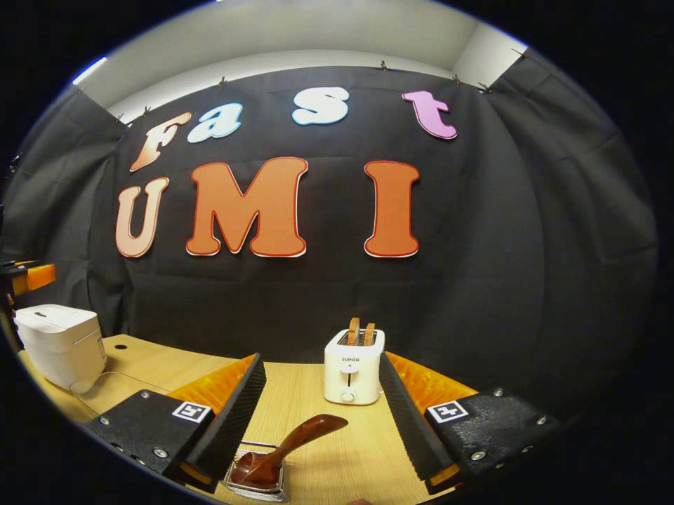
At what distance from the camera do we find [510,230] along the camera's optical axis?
1.687 feet

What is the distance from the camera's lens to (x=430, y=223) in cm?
60.8

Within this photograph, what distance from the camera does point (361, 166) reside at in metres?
0.600

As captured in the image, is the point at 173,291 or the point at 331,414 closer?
the point at 331,414

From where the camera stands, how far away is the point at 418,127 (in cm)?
62.3

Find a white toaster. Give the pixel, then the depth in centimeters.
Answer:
(352, 375), 37.3 centimeters

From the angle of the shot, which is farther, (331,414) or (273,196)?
(273,196)

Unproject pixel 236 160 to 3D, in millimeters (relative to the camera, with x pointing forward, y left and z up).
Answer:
(585, 301, 321)

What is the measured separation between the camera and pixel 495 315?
490mm

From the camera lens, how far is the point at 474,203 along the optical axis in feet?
1.973

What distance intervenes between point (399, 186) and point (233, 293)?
58.6 centimetres

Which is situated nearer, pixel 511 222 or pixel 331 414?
pixel 331 414

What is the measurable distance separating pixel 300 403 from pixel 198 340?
0.437 m

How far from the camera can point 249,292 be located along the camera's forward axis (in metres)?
0.584

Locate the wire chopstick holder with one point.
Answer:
(255,484)

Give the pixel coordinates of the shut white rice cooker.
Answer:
(61, 344)

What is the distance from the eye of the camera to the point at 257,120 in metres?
0.598

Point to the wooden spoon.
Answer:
(284,449)

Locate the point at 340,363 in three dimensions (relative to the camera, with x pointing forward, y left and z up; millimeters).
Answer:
(381, -9, -240)

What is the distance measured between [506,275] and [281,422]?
681 millimetres

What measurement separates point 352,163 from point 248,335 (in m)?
0.647
